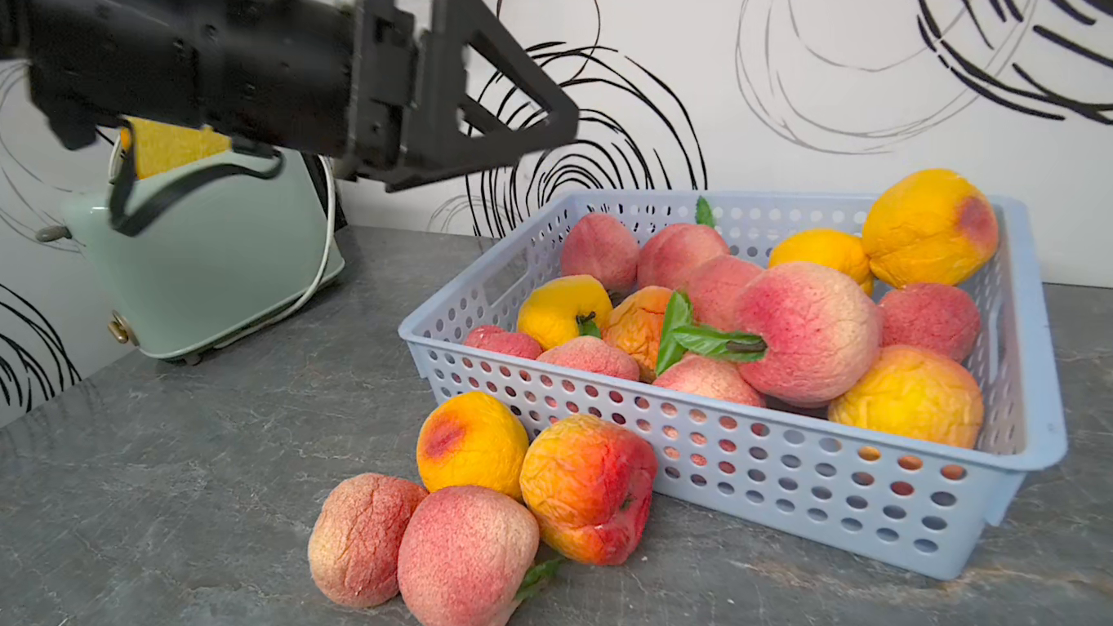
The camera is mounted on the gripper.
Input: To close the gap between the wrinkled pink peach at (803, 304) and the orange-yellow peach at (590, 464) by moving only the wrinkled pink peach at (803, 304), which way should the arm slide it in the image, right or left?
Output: left
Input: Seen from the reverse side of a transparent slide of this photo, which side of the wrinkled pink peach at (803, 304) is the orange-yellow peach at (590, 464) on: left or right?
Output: right
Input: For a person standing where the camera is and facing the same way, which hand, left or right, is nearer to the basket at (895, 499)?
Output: right
